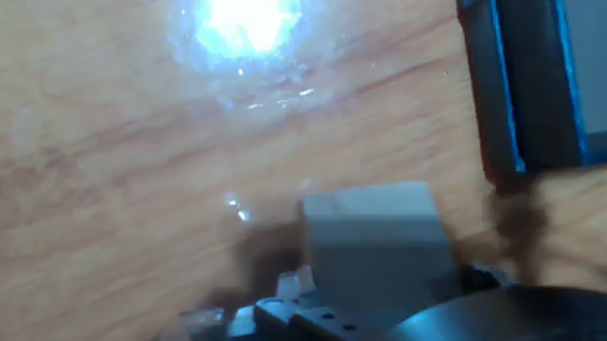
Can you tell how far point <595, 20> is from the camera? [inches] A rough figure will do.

In this image, the depth of point <595, 20> is roughly 10 inches.

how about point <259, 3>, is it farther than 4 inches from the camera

yep

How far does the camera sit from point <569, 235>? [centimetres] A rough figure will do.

From the lens, point <569, 235> is about 28 centimetres away.

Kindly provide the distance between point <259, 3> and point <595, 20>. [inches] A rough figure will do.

Straight-line distance, point <259, 3> to point <595, 20>: 6 inches.

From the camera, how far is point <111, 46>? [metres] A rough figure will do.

Point <111, 46> has a depth from the camera of 0.25 metres.

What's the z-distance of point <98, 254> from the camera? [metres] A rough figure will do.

The camera sees point <98, 254> at a depth of 0.26 metres.

